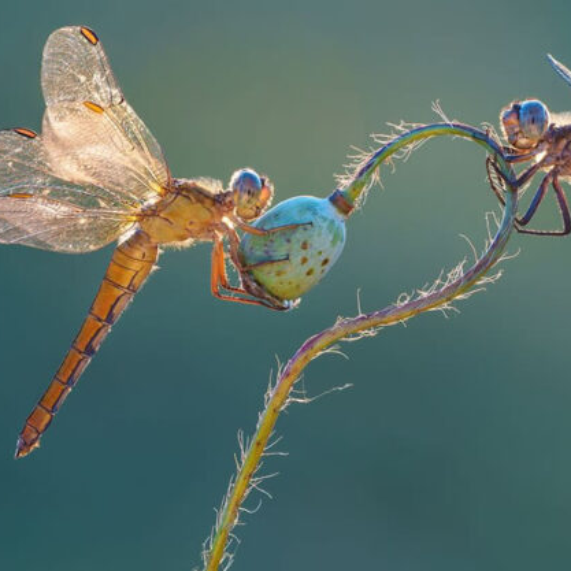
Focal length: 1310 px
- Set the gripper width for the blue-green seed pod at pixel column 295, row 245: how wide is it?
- About 0.5 inches, judging by the image.
